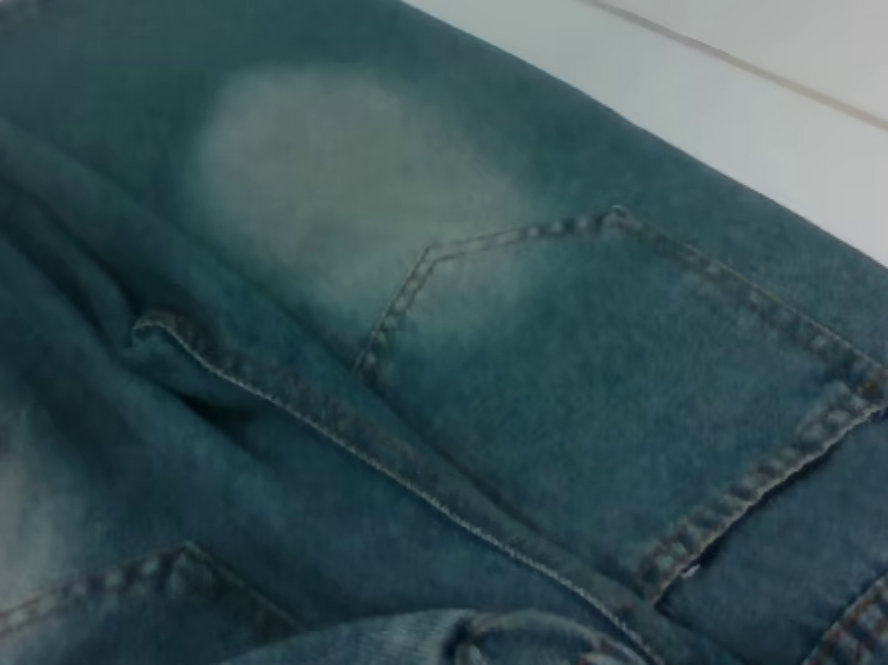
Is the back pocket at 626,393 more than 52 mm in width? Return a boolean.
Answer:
True
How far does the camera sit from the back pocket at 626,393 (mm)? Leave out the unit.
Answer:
343
